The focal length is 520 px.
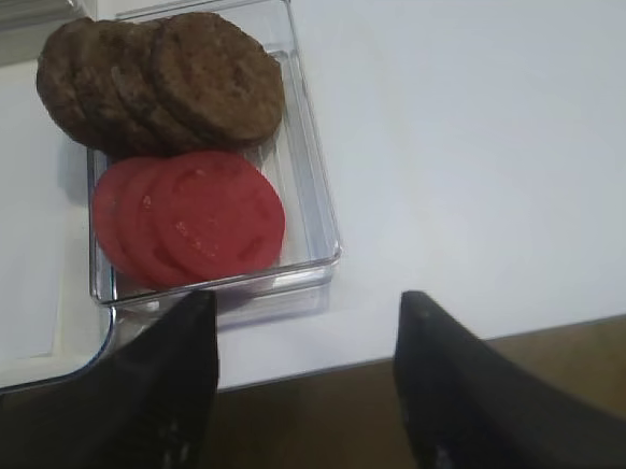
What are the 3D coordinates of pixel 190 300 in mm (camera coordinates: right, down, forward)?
(-26, 14, 111)

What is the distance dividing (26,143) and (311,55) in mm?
207

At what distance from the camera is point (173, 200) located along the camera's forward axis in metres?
0.29

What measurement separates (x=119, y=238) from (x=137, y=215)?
0.049 ft

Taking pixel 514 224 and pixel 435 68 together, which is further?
pixel 435 68

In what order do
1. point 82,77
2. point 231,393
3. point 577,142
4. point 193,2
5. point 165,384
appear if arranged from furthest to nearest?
1. point 193,2
2. point 577,142
3. point 231,393
4. point 82,77
5. point 165,384

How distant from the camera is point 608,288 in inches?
12.02

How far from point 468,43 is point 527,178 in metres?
0.11

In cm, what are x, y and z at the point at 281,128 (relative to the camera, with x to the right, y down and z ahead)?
(-2.1, -7.2, 35.3)

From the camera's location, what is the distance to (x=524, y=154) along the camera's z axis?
13.31 inches

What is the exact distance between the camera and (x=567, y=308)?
0.30m

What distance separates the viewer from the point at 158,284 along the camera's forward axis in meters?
0.28

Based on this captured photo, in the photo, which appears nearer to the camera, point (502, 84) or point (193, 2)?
point (502, 84)

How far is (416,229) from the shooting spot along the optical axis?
32.5cm

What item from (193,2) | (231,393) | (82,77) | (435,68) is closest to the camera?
(82,77)

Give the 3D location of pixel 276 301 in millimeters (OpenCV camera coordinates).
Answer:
(-22, 40, 315)

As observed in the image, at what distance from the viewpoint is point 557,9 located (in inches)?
14.78

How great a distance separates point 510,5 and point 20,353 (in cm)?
39.7

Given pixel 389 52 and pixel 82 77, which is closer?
pixel 82 77

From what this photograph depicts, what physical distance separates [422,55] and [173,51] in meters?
0.17

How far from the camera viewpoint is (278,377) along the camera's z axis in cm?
30.0

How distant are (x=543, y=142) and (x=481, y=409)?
12.14 inches

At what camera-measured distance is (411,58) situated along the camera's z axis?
36.9 centimetres
